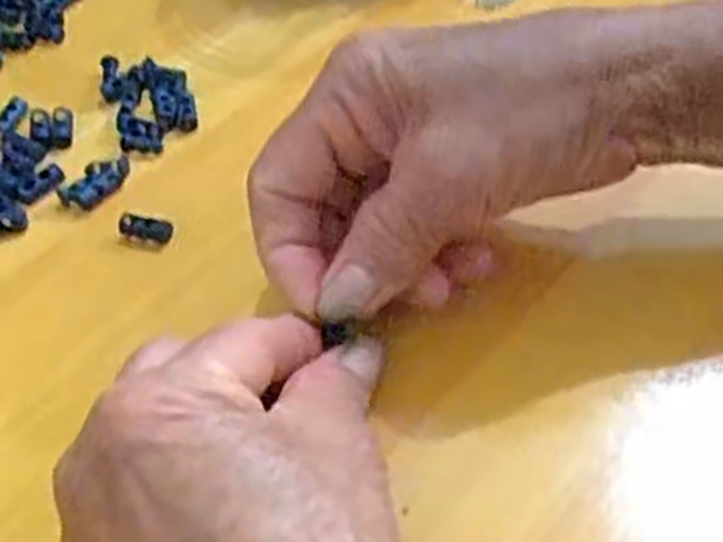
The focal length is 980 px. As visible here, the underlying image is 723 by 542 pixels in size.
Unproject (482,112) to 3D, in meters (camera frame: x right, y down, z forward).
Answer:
(0.032, -0.042, 0.256)

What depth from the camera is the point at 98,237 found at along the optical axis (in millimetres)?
357

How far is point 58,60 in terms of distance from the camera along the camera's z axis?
0.43m

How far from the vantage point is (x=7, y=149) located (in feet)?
1.28

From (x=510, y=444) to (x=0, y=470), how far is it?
15.0 centimetres

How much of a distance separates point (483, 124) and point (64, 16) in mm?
273

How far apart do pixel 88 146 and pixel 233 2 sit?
0.11 metres

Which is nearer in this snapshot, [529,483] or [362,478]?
[362,478]

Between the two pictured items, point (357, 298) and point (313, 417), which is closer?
point (313, 417)

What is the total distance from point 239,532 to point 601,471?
0.11m

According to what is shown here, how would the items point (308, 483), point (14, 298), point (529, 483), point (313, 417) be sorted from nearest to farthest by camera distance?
point (308, 483), point (313, 417), point (529, 483), point (14, 298)

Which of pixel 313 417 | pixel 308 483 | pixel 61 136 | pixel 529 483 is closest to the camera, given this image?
pixel 308 483

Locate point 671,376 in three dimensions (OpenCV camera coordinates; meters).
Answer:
(0.091, 0.031, 0.285)

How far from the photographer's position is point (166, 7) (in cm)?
45.8

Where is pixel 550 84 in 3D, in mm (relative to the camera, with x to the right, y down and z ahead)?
(50, -49, 255)

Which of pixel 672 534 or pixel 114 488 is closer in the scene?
pixel 114 488

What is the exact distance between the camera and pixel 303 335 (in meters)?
0.28

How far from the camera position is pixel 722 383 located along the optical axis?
0.28 meters

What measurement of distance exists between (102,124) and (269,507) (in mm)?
236

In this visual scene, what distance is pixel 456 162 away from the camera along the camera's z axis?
255mm

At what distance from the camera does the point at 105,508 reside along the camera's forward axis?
21.7 centimetres

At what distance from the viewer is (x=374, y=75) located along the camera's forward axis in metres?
0.27

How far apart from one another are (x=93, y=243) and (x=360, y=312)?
0.12 m
